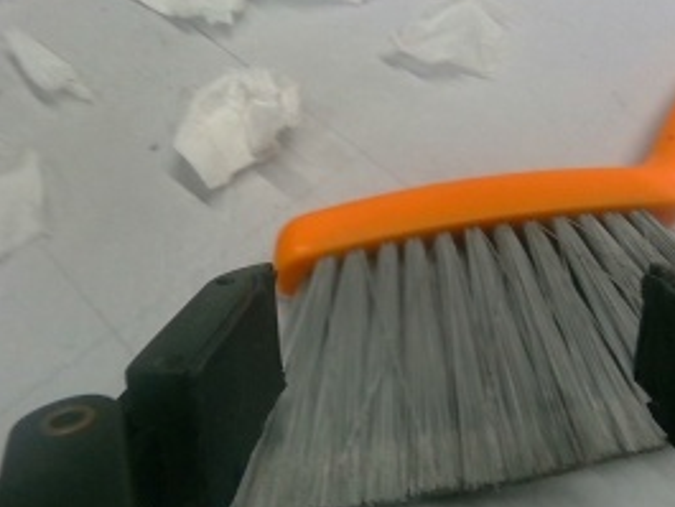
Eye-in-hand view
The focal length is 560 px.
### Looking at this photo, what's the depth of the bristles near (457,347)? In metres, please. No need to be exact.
approximately 0.11 metres

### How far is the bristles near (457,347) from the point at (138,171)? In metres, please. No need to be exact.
approximately 0.12 metres

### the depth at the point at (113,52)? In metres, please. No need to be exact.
approximately 0.22 metres

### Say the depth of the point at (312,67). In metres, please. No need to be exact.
approximately 0.21 metres

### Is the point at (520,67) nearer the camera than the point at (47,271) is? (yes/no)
no

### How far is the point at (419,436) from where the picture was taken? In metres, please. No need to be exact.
approximately 0.12 metres

